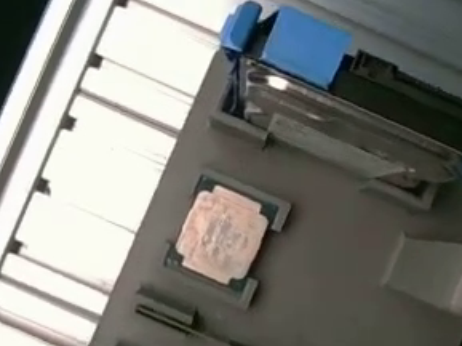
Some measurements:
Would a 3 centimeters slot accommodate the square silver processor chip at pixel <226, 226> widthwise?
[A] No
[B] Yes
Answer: A
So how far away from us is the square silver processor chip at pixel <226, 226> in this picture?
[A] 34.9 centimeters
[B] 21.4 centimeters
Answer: A
